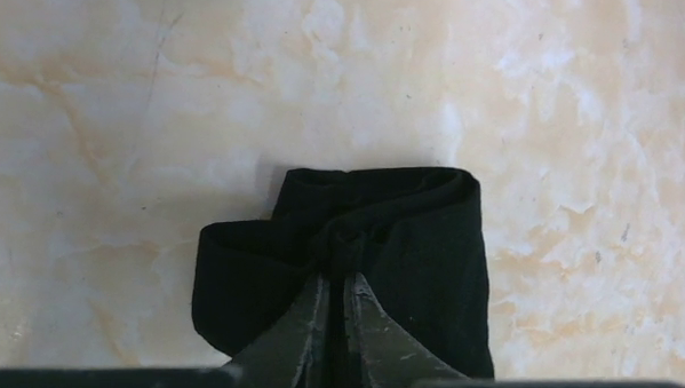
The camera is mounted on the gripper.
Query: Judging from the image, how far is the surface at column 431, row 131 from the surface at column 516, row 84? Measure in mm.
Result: 52 millimetres
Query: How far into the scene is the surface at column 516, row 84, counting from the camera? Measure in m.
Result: 0.219 metres
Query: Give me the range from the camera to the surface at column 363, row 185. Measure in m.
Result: 0.171 metres
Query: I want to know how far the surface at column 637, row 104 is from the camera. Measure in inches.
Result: 10.4 inches
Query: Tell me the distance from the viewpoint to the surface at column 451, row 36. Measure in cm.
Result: 20.0 centimetres
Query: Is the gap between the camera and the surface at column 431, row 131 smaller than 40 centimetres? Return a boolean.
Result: true
